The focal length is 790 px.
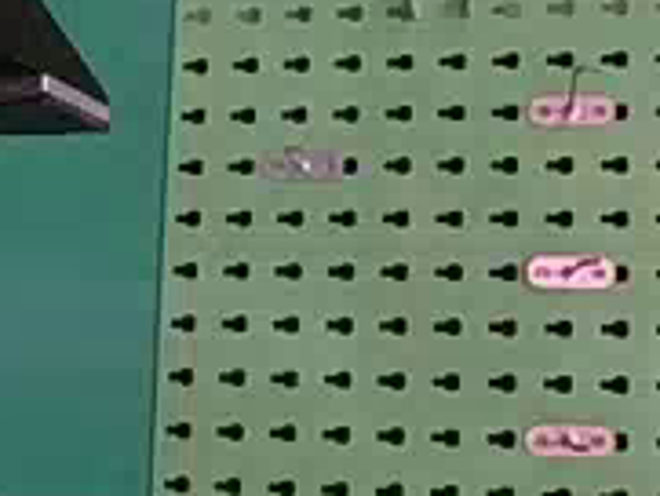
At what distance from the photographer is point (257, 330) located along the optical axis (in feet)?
2.40

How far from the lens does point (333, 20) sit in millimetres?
769

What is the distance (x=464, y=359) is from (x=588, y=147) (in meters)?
0.22

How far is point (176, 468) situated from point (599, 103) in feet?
1.66

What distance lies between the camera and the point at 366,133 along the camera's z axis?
743mm

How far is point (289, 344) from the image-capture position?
0.72 metres

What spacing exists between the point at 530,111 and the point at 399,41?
5.52 inches

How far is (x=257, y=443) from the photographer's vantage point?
712mm

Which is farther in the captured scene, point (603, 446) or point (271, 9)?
point (271, 9)

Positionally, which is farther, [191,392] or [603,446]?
[191,392]

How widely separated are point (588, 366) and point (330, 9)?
412mm

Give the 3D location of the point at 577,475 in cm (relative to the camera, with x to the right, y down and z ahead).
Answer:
(21.4, 19.6, 64.5)

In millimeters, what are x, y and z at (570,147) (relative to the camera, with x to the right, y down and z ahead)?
(218, -91, 698)

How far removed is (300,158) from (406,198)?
108mm

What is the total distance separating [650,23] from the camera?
2.294 feet

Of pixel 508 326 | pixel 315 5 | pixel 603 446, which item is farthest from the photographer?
pixel 315 5

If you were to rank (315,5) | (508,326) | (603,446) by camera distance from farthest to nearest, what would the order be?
(315,5) → (508,326) → (603,446)

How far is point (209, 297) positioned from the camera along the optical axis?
0.75m

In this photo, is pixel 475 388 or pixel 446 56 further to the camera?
pixel 446 56

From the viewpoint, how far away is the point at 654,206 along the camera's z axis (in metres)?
0.67

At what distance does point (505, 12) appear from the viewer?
0.74 m

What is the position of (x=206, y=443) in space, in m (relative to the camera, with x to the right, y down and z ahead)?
(-0.110, 0.177, 0.722)

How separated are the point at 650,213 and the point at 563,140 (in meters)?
0.10
